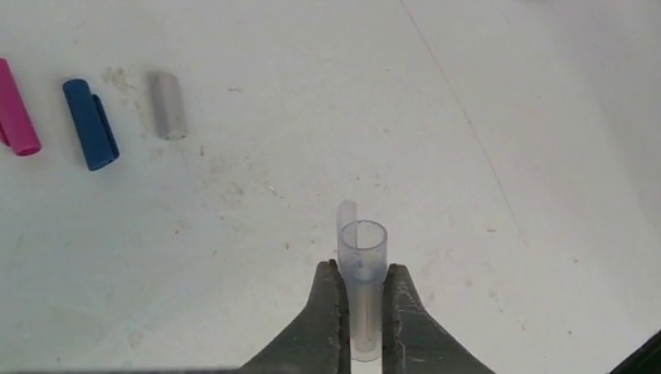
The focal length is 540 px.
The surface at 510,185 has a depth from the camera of 32.5 cm.
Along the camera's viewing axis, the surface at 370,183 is 29.8 cm out.
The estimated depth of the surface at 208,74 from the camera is 28.5 cm.
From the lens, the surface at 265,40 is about 29.8 cm away.
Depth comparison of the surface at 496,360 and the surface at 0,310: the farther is the surface at 496,360.
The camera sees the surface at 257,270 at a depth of 26.9 cm.
